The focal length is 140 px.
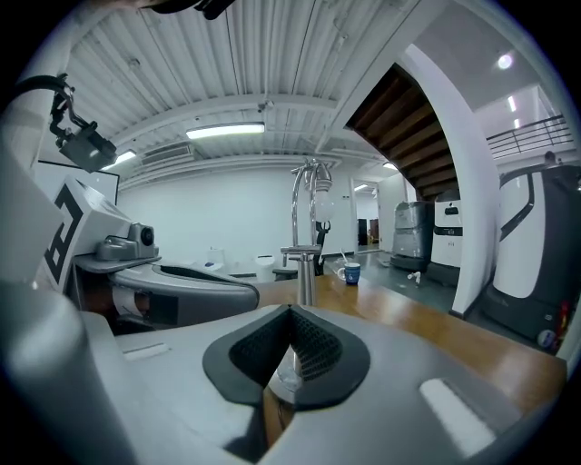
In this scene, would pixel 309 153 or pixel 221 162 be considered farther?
pixel 309 153

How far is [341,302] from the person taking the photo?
44.5 centimetres

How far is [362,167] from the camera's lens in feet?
10.444

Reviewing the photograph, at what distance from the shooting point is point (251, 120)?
5.669 feet

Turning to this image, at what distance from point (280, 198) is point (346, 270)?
2480mm

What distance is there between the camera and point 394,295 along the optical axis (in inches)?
16.81

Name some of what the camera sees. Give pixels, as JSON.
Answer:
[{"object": "lamp", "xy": [307, 239]}]

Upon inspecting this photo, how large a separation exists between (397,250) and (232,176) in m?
3.367

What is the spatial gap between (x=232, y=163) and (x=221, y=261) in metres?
1.910

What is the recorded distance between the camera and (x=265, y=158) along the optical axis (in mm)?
2368

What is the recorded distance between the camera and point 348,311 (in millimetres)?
389

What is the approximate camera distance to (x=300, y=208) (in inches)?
115.37

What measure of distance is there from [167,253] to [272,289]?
128.14 inches

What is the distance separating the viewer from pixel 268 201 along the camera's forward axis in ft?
9.178

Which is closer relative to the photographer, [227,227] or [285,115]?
[285,115]

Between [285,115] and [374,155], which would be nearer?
[285,115]

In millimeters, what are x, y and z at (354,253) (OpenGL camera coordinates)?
(1581, -487, -3221)

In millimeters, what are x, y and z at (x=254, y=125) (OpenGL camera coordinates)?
(-482, 1438, -1503)
